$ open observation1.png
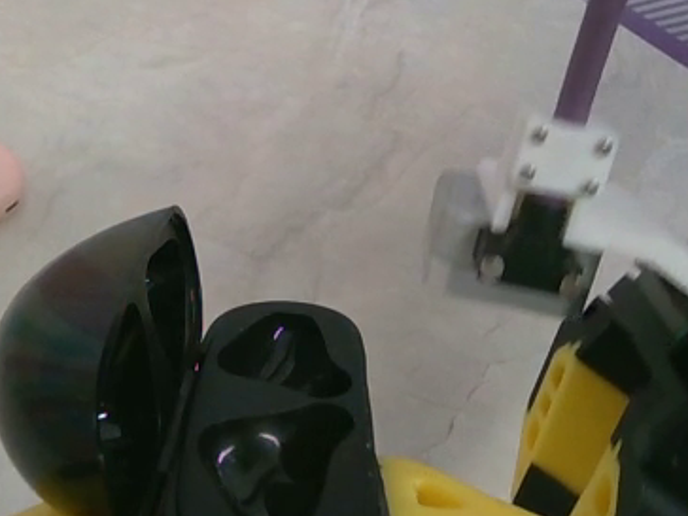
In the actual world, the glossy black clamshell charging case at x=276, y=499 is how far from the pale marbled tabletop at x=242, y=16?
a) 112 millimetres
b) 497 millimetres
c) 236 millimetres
b
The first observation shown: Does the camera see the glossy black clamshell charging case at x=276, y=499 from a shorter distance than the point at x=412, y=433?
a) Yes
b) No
a
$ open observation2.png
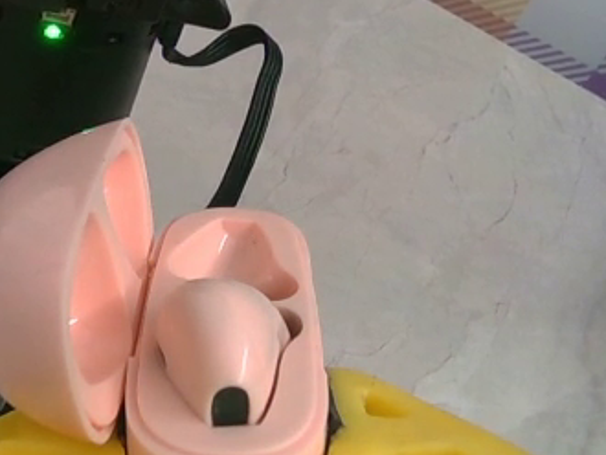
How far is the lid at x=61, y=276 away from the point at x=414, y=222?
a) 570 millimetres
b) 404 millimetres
b
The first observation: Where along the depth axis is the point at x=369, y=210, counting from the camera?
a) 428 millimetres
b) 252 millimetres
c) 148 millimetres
a
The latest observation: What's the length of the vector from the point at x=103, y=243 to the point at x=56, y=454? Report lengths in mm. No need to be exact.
21 millimetres.
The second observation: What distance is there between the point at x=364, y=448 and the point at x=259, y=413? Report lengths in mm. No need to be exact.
11 millimetres.
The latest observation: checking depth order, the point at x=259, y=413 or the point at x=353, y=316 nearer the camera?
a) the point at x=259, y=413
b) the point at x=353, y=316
a
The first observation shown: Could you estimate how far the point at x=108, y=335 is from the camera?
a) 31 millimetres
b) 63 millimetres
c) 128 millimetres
b
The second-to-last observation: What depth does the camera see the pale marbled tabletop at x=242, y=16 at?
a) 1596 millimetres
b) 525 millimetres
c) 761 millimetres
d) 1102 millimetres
b
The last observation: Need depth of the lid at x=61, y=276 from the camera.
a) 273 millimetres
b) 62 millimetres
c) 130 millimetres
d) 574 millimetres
b
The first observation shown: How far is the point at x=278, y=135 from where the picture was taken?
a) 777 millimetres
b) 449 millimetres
b
